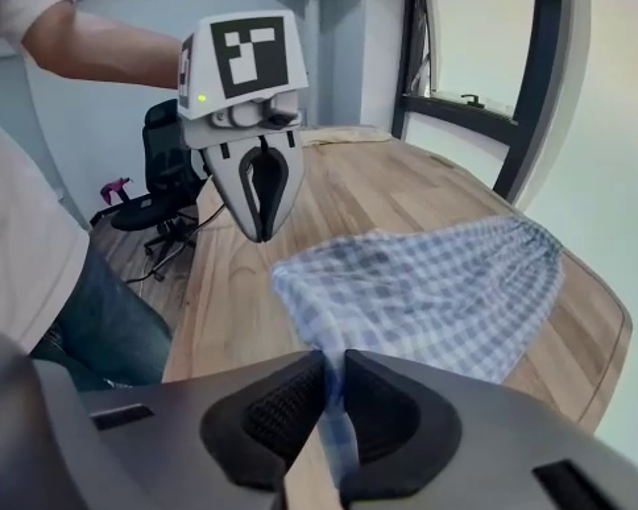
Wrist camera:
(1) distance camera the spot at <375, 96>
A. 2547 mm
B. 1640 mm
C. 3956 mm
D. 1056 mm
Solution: D
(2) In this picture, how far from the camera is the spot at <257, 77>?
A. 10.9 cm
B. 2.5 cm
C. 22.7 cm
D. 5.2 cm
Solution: A
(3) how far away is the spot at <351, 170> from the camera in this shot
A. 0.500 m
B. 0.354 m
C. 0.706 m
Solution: A
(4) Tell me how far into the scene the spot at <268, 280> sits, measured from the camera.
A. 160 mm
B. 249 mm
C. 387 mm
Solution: B
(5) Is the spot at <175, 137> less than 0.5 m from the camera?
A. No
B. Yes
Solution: A
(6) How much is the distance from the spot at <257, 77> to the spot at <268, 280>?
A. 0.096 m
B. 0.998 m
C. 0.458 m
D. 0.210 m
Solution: D
